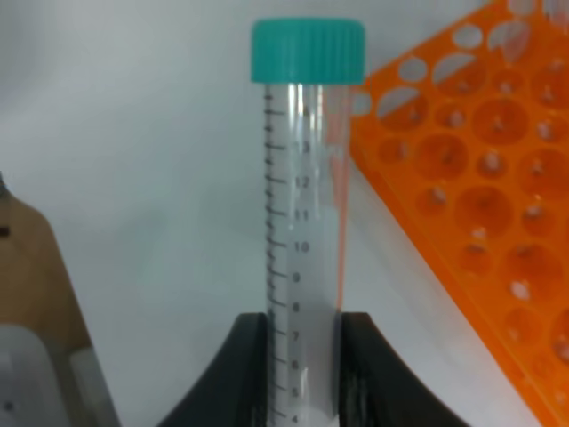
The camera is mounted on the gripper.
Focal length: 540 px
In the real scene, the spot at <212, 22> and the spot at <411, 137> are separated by 20.4 cm, point to point.
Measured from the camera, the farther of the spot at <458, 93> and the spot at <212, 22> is the spot at <212, 22>.
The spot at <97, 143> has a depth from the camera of 41.2 cm.
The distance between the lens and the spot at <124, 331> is 10.6 cm.
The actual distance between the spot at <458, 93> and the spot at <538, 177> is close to 6.8 cm.
